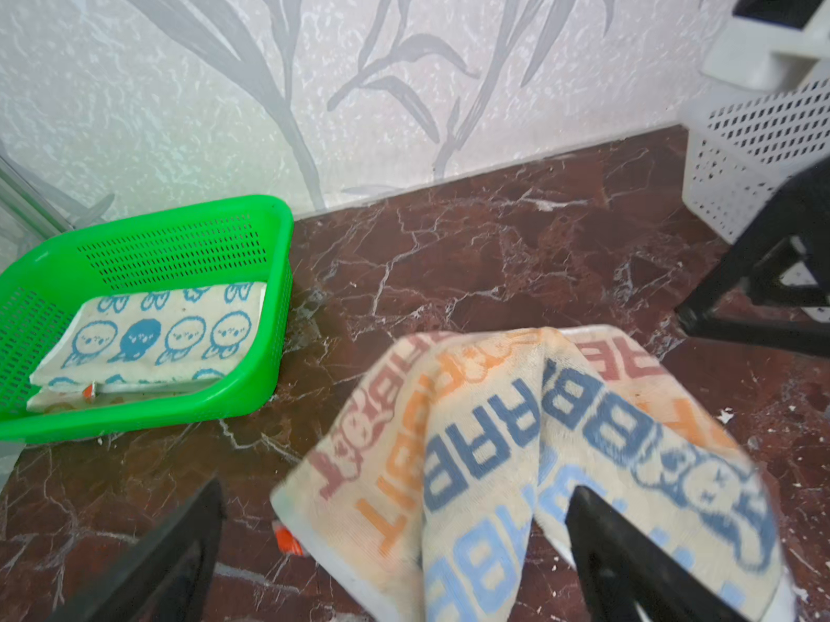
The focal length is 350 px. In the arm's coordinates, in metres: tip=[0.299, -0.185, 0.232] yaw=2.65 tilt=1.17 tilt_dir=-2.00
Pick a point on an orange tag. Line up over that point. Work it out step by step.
Orange tag: pixel (87, 393)
Spot straight below the gripper: (429, 578)
Offset right in the image ≈ -0.355 m
Offset up in the image ≈ 0.158 m
Image right, in the arm's axes = (cos(yaw), sin(yaw)) = (cos(2.65), sin(2.65)) = (-0.882, 0.472)
Image up, in the arm's axes = (-sin(yaw), cos(yaw)) = (-0.472, -0.882)
Move = offset right · image right + offset up · image up = -0.355 · (-0.882, 0.472) + 0.158 · (-0.472, -0.882) = (0.239, -0.307) m
Target = tip + move = (0.299, -0.185) + (0.239, -0.307) = (0.538, -0.492) m
Length of the move = √(0.239² + (-0.307)²) = 0.389 m
Lined up to begin with (within 0.02 m)? 0.389 ≥ 0.02, so no
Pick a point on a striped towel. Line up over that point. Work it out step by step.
Striped towel: pixel (518, 439)
Spot straight below the gripper: (429, 578)
Offset right in the image ≈ 0.072 m
Offset up in the image ≈ 0.077 m
Image right, in the arm's axes = (cos(yaw), sin(yaw)) = (cos(2.65), sin(2.65)) = (-0.882, 0.472)
Image up, in the arm's axes = (-sin(yaw), cos(yaw)) = (-0.472, -0.882)
Move = offset right · image right + offset up · image up = 0.072 · (-0.882, 0.472) + 0.077 · (-0.472, -0.882) = (-0.100, -0.034) m
Target = tip + move = (0.299, -0.185) + (-0.100, -0.034) = (0.199, -0.219) m
Length of the move = √((-0.100)² + (-0.034)²) = 0.106 m
Lined up to begin with (within 0.02 m)? 0.106 ≥ 0.02, so no
